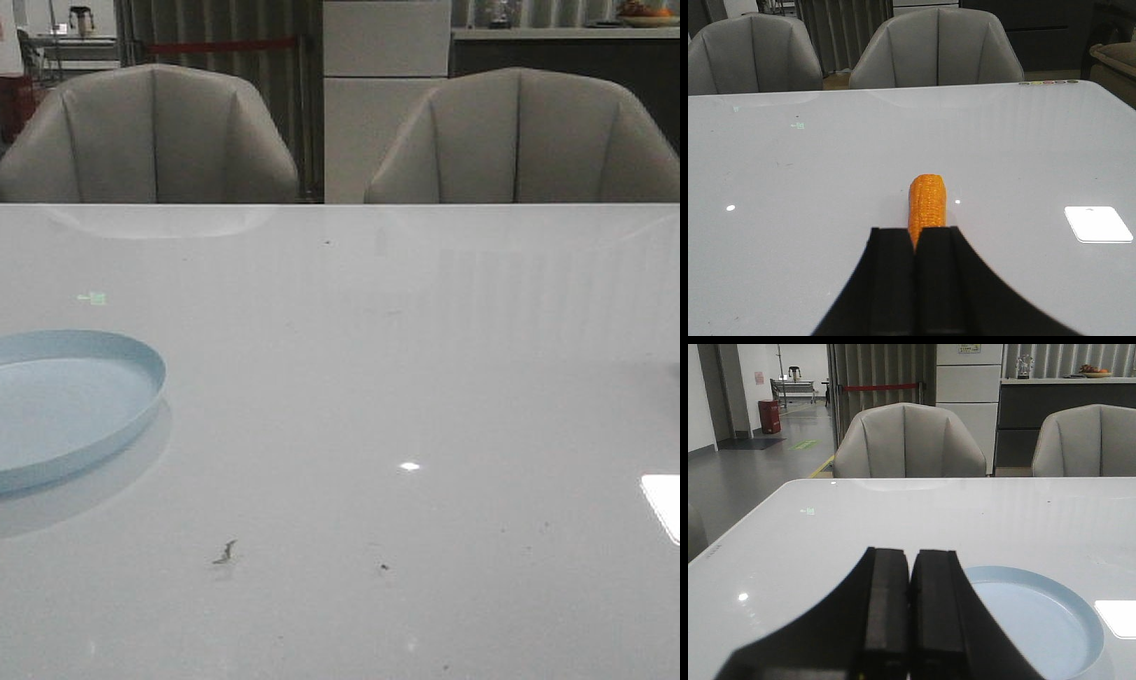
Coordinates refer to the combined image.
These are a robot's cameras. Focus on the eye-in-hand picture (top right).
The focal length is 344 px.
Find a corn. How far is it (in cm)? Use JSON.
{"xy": [926, 203], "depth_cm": 35.8}
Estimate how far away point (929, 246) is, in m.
0.11
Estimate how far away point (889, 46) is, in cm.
100.0
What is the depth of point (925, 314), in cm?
8.3
